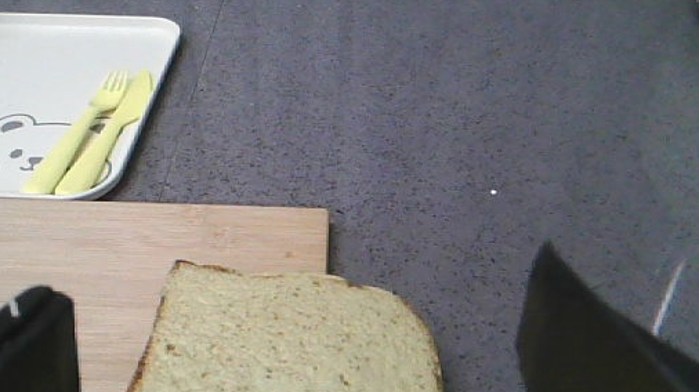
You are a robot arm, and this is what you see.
Does the TCP fall short of the bread located at (x=285, y=381) after 0.3 meters along its heading? Yes or no?
No
how much to move the arm left or right and up or down so it lines up with the bread located at (x=285, y=381)
Answer in metres. Reply in plain English.
0.002 meters to the left and 0.142 meters down to line up with the bread located at (x=285, y=381).
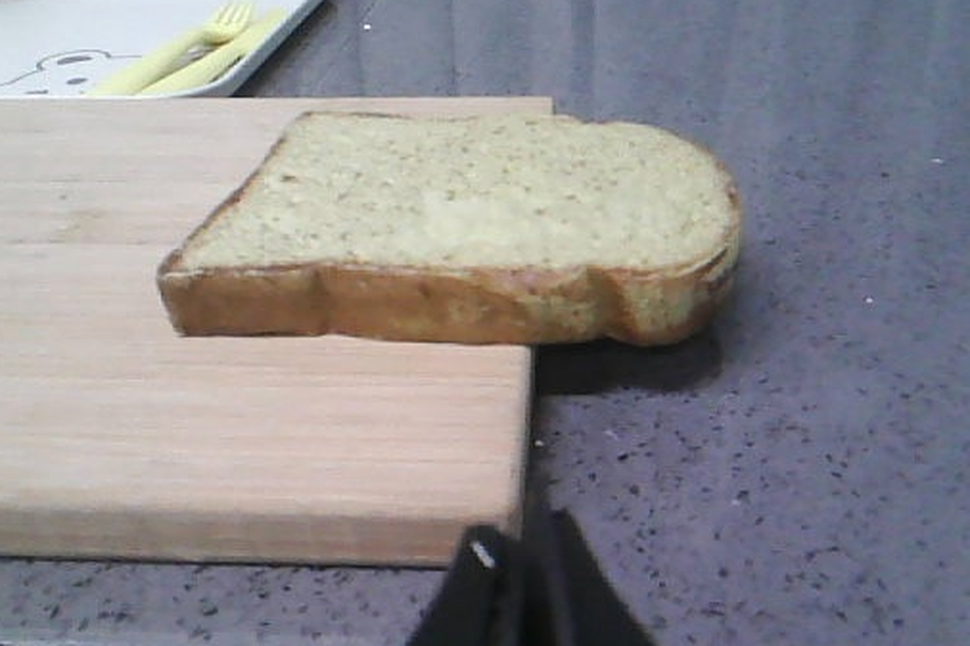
Does the TCP fall short of the bread located at (x=474, y=232) after 0.06 meters along its heading? Yes or no?
Yes
how much to move the arm left or right and up or down so it lines up with the bread located at (x=474, y=232)
Answer in metres. Reply in plain English.
0.012 meters to the left and 0.010 meters up to line up with the bread located at (x=474, y=232).
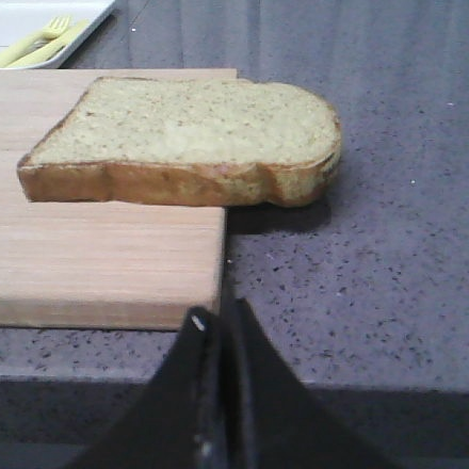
Does the TCP fall short of the bread after 0.11 meters along its heading? Yes or no?
Yes
how much to move the arm left or right and up or down so it lines up with the bread
Answer in metres. Reply in plain English.
0.013 meters to the left and 0.011 meters up to line up with the bread.
